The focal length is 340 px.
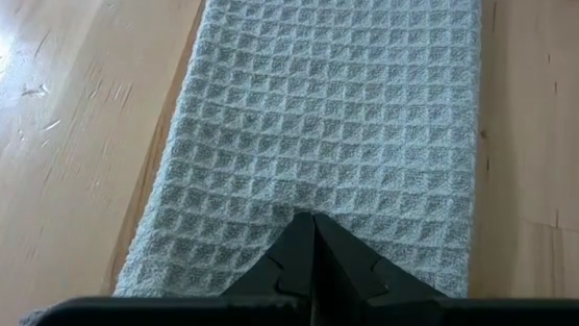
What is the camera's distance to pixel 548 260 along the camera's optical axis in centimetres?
10.7

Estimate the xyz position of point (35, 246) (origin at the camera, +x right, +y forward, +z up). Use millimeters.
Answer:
(-89, 116, -29)

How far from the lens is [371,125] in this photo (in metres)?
0.11

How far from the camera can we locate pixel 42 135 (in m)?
0.13

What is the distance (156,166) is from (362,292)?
91mm

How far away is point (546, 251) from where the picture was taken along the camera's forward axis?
108mm

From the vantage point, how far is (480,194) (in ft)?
0.37

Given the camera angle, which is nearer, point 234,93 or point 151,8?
point 234,93

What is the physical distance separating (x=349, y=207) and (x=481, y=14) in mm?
87

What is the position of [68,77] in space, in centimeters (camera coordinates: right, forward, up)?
(-9.0, 13.6, 3.5)

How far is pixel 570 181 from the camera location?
114 mm

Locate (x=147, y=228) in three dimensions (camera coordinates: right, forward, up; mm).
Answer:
(-44, 103, -20)

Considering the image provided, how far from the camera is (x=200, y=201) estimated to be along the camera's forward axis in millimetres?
106

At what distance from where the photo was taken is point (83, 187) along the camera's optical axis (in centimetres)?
12.2

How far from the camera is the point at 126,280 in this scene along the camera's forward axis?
0.328 feet

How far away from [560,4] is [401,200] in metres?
0.11

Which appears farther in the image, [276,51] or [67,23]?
[67,23]

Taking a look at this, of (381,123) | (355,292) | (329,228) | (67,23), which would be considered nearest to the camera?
(355,292)

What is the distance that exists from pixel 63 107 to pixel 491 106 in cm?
16.3

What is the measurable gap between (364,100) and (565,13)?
3.64 inches

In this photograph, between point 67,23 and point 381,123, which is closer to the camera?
point 381,123

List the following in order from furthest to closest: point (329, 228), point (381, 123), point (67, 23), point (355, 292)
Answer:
point (67, 23)
point (381, 123)
point (329, 228)
point (355, 292)
